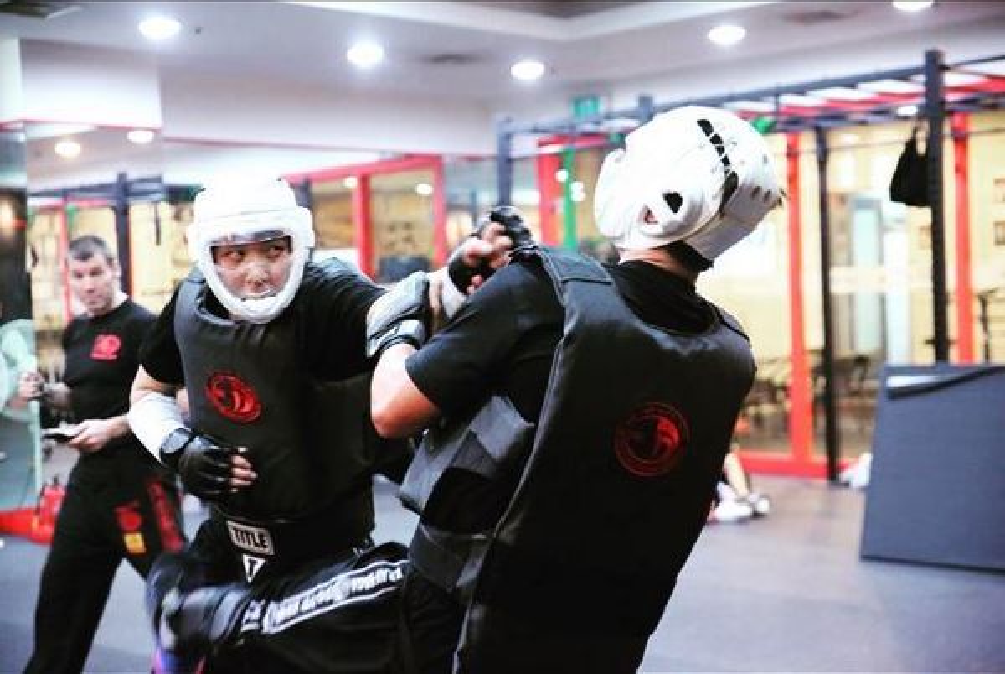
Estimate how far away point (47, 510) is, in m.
7.082
